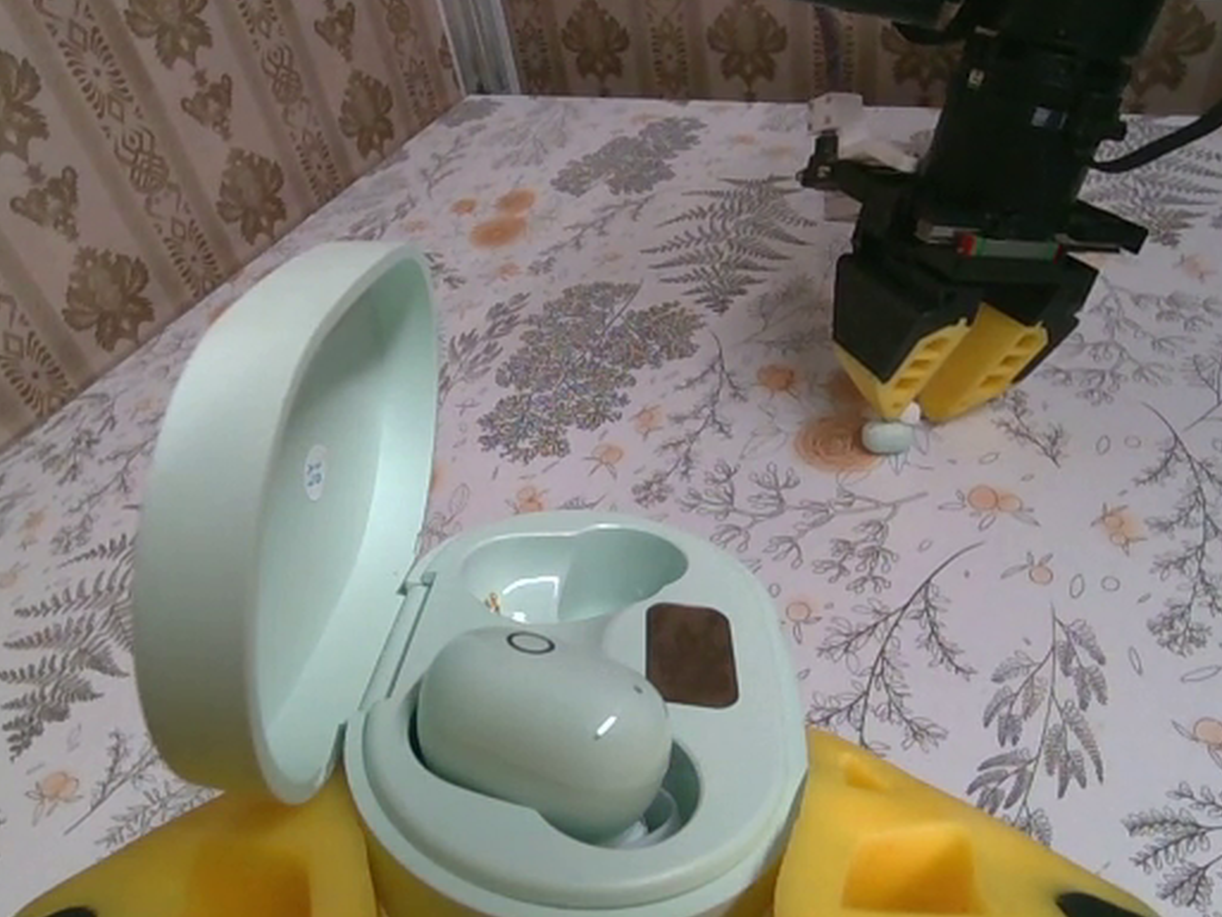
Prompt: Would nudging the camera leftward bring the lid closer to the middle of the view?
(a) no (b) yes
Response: b

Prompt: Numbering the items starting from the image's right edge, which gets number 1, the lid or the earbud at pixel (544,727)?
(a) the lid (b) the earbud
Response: b

